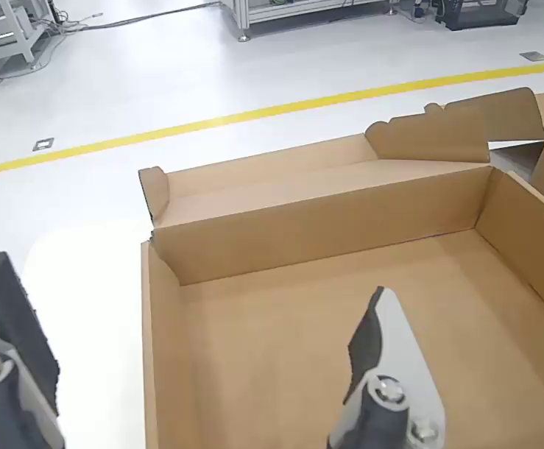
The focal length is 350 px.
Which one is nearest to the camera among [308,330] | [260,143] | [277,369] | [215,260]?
[277,369]

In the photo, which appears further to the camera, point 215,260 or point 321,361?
point 215,260

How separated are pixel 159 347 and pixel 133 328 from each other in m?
0.10

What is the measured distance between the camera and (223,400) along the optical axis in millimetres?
254

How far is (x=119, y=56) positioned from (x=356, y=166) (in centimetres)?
308.1

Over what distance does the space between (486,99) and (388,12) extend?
307.6 cm

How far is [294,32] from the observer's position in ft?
9.55

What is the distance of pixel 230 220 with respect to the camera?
319mm

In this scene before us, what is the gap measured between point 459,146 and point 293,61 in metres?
2.35

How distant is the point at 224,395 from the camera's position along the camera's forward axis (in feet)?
0.84

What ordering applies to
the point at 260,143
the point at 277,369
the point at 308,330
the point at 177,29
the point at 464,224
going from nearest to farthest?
the point at 277,369 → the point at 308,330 → the point at 464,224 → the point at 260,143 → the point at 177,29

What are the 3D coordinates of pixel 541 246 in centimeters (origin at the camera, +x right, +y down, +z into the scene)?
(21.3, 1.9, 32.1)

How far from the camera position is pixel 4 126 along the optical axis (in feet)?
7.21

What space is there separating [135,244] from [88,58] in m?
3.28

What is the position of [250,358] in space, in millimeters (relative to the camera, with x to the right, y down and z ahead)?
(-16, 109, 281)

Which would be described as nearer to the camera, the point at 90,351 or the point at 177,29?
the point at 90,351

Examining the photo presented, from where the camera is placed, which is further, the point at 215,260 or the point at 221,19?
the point at 221,19

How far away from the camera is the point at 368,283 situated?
34.2 cm

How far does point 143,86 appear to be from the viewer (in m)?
2.43

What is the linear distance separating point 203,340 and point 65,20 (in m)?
4.75

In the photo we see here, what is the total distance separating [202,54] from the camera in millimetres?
2757

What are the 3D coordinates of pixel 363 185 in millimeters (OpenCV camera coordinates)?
(80, -34, 351)

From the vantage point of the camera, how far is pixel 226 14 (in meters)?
3.37
